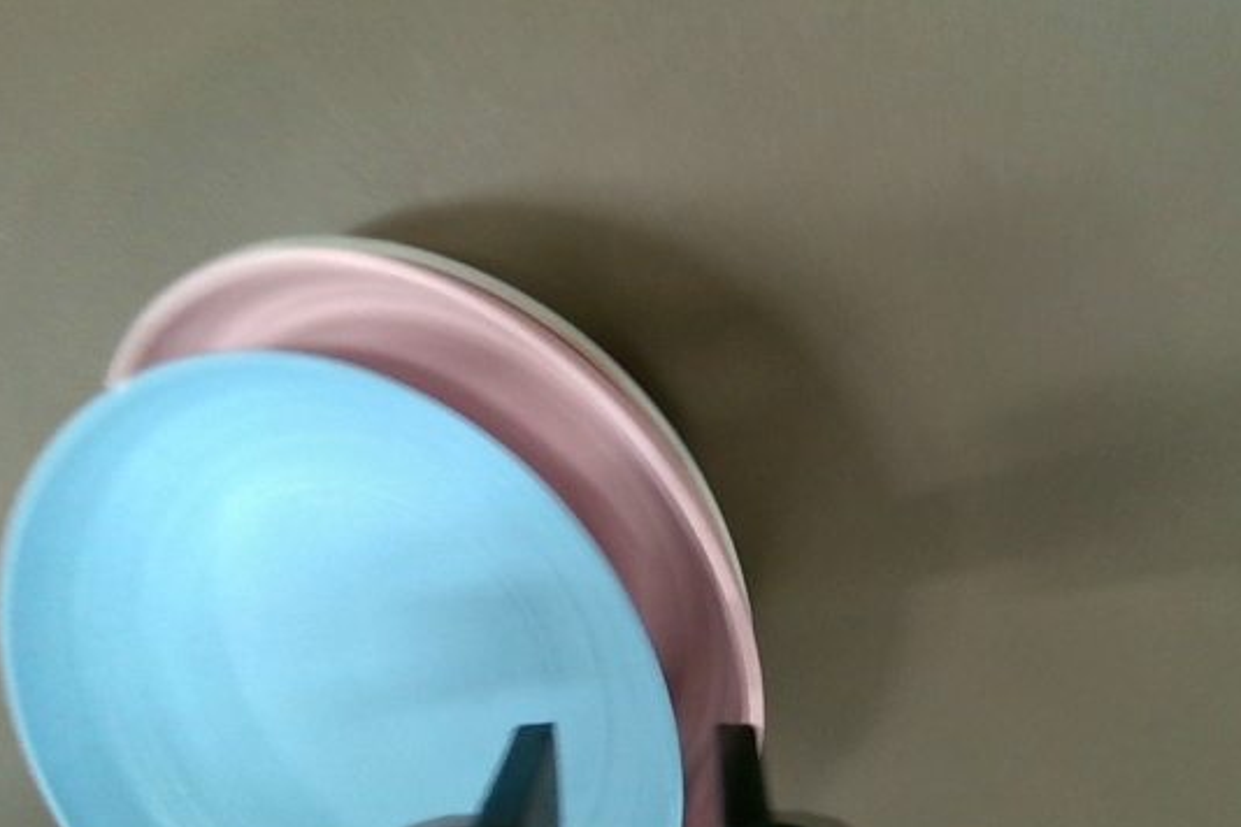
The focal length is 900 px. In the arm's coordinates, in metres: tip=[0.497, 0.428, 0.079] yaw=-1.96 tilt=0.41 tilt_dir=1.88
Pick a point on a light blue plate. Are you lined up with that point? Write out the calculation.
Light blue plate: pixel (293, 595)
Spot straight below the gripper: (700, 654)
Error right in the picture ≈ -0.117 m
Error up in the picture ≈ -0.010 m (as if seen from straight overhead; perspective puts the point's pixel above the landing spot)
Picture right, in the arm's axes = (cos(yaw), sin(yaw)) = (cos(-1.96), sin(-1.96)) = (-0.379, -0.925)
Picture up, in the arm's axes = (-sin(yaw), cos(yaw)) = (0.925, -0.379)
Move = error right × picture right + error up × picture up = -0.117 × (-0.379, -0.925) + (-0.010) × (0.925, -0.379) = (0.035, 0.112) m
New position = tip + move = (0.497, 0.428) + (0.035, 0.112) = (0.532, 0.540) m
Length of the move = √(0.035² + 0.112²) = 0.117 m
Lined up (within 0.02 m)? 0.117 ≥ 0.02, so no
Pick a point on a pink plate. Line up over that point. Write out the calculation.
Pink plate: pixel (405, 314)
Spot straight below the gripper: (700, 654)
Error right in the picture ≈ -0.068 m
Error up in the picture ≈ 0.071 m
Picture right, in the arm's axes = (cos(yaw), sin(yaw)) = (cos(-1.96), sin(-1.96)) = (-0.379, -0.925)
Picture up, in the arm's axes = (-sin(yaw), cos(yaw)) = (0.925, -0.379)
Move = error right × picture right + error up × picture up = -0.068 × (-0.379, -0.925) + 0.071 × (0.925, -0.379) = (0.091, 0.036) m
New position = tip + move = (0.497, 0.428) + (0.091, 0.036) = (0.588, 0.464) m
Length of the move = √(0.091² + 0.036²) = 0.098 m
Lined up before moving (within 0.02 m)? 0.098 ≥ 0.02, so no
